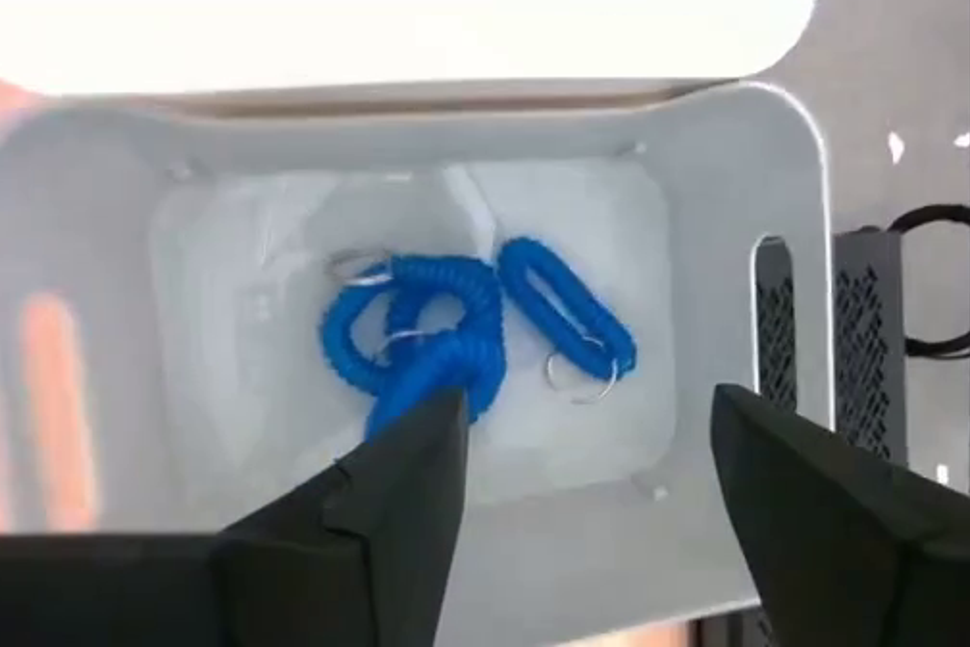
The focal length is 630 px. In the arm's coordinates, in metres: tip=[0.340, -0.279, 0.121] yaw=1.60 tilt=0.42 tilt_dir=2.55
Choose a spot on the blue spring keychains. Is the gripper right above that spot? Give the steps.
Blue spring keychains: at (457, 339)
Spot straight below the gripper: (489, 359)
Gap right in the picture ≈ -0.010 m
Gap up in the picture ≈ 0.006 m
Picture right, in the arm's axes = (cos(yaw), sin(yaw)) = (cos(1.60), sin(1.60)) = (-0.029, 1.000)
Picture up, in the arm's axes = (-sin(yaw), cos(yaw)) = (-1.000, -0.029)
Move = gap right × picture right + gap up × picture up = -0.010 × (-0.029, 1.000) + 0.006 × (-1.000, -0.029) = (-0.006, -0.010) m
Target = tip + move = (0.340, -0.279) + (-0.006, -0.010) = (0.334, -0.289) m
Length of the move = √((-0.006)² + (-0.010)²) = 0.012 m
Lined up (within 0.02 m)? 0.012 < 0.02, so yes
